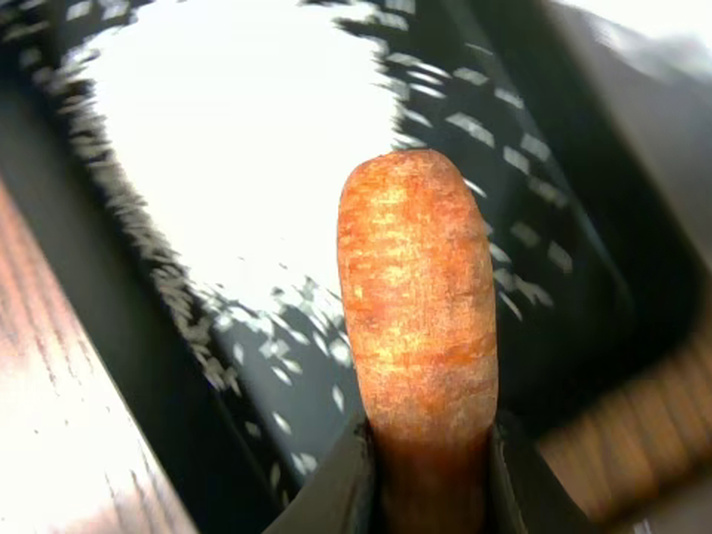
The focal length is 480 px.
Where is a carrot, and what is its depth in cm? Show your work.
Location: (416, 276)
Edge pixels: (353, 352), (494, 335)
Apparent span = √((494 − 353)² + (352 − 335)²) = 142 px
Physical span ≈ 2.5 cm
Distance = focal length × physical span / apparent span = 480 × 2.5 / 142 = 8.5 cm
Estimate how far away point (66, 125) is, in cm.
19.0
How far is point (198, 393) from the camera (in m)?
0.183
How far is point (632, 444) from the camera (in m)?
0.203
